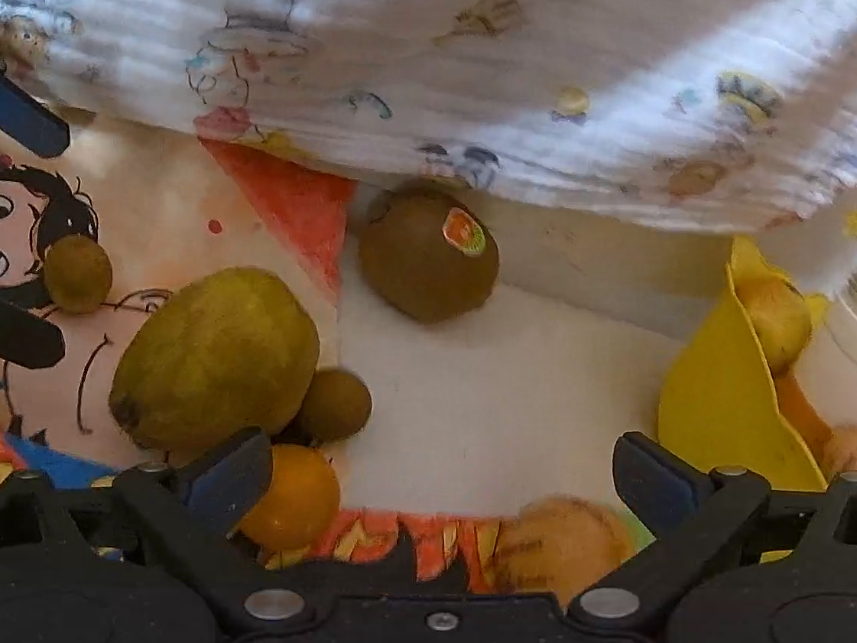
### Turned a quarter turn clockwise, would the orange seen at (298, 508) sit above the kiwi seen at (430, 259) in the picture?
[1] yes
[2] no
1

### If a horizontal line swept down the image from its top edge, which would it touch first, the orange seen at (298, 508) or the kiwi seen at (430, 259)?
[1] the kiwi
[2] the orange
1

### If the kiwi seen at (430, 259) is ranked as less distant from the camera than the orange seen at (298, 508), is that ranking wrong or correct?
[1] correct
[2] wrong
2

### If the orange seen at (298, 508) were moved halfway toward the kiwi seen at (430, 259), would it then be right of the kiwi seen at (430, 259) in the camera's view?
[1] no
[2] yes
1

